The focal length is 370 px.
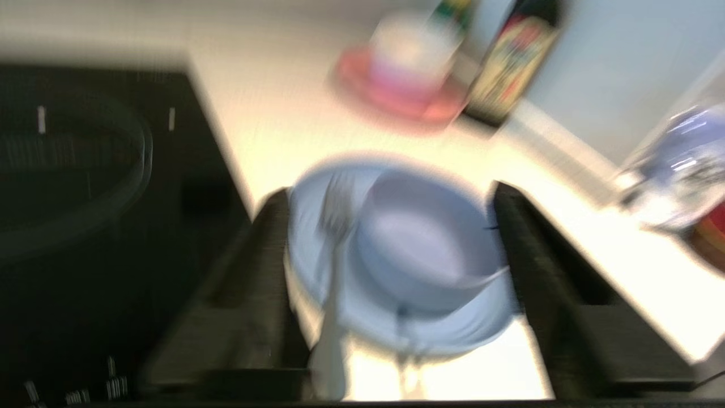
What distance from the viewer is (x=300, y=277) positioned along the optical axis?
0.245 meters

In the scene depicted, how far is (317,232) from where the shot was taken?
10.94 inches

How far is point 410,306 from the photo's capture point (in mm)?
250

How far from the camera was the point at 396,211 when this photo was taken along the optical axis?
30.1 centimetres

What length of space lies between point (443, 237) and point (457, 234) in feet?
0.039

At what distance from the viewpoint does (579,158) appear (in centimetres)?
48.7

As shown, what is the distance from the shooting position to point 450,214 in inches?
11.88

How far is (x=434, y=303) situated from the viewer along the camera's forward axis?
0.245m

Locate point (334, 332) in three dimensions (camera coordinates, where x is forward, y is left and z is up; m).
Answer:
(0.229, 0.018, -0.076)

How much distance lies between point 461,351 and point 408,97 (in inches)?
12.75

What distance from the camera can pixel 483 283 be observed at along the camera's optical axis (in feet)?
0.793

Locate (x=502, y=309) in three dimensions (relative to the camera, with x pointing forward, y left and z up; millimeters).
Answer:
(267, -102, -72)

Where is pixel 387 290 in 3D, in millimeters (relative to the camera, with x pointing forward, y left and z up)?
(251, -17, -54)

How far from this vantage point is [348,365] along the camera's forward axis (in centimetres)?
21.7
